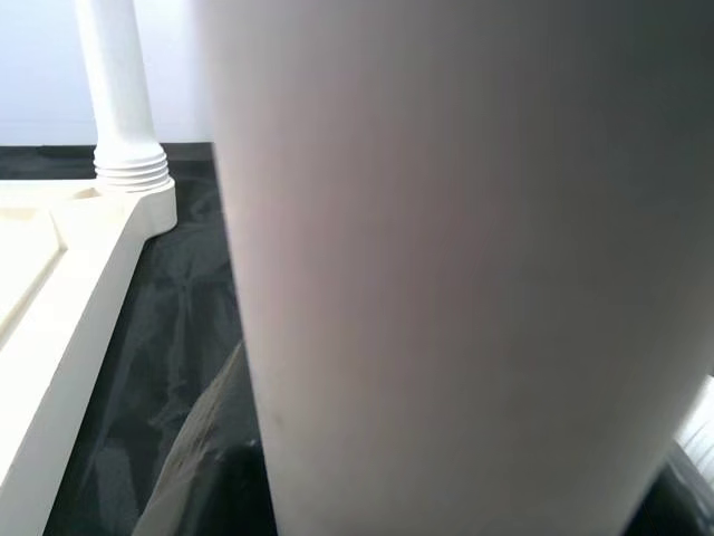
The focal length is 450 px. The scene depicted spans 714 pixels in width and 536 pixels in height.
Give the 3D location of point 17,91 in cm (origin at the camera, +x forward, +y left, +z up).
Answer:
(42.6, 32.2, 16.2)

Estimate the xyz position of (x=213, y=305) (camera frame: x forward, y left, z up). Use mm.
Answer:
(275, 87, -27)

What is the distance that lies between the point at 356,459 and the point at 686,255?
4.6cm

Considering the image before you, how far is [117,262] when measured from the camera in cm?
26.6

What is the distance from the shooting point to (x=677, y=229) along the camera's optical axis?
0.046m

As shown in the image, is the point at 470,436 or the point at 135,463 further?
the point at 135,463

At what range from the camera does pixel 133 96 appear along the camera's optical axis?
0.966 feet

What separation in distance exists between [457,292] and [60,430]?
19.4 centimetres

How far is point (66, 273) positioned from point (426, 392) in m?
0.281

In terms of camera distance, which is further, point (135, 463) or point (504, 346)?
point (135, 463)

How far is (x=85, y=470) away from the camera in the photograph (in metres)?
0.182

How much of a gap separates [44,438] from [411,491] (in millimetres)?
164

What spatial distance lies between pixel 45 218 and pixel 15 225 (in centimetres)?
1.8

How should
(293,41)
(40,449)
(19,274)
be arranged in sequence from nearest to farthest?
(293,41)
(40,449)
(19,274)

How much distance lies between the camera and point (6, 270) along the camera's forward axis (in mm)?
261

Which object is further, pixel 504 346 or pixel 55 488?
pixel 55 488

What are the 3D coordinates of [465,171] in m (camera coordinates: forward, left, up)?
(0.044, -0.011, 0.009)

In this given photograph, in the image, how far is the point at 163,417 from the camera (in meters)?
0.203

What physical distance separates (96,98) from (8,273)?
12.2 cm

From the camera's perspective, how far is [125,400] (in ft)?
0.691

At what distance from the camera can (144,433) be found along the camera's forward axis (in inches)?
7.73

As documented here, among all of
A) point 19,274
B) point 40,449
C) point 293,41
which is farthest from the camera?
point 19,274

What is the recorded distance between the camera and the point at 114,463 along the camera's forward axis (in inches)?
7.26
